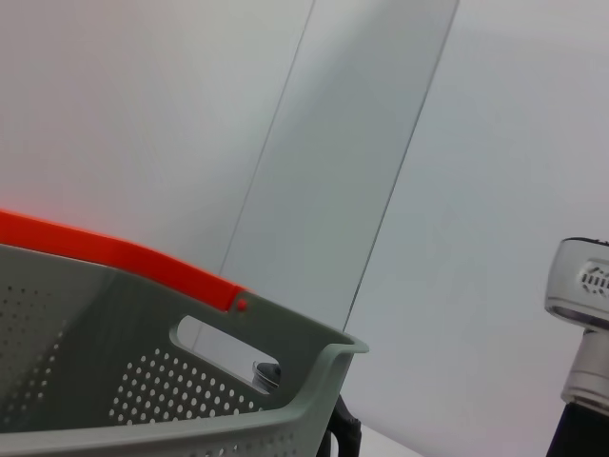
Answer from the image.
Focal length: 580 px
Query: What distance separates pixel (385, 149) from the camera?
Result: 88.0 cm
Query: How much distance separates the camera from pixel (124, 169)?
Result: 49.3 cm
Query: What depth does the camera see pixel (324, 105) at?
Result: 71.1 cm
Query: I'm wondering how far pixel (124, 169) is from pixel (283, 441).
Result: 28.4 cm
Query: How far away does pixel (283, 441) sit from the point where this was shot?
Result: 30.8 cm
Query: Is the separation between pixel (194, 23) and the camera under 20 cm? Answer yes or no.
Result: no
